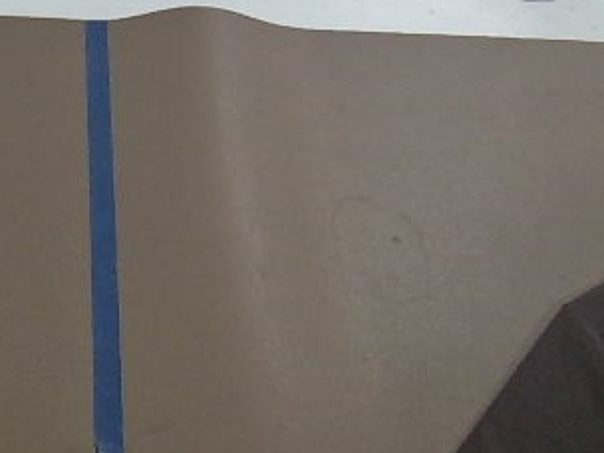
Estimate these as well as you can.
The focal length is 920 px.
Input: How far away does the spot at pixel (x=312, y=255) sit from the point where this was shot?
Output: approximately 37.5cm
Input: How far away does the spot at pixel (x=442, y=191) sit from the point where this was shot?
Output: approximately 40.9cm
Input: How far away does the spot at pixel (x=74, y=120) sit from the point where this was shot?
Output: approximately 38.2cm
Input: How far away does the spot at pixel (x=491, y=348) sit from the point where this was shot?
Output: approximately 37.3cm
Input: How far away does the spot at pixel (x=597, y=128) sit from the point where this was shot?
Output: approximately 45.2cm
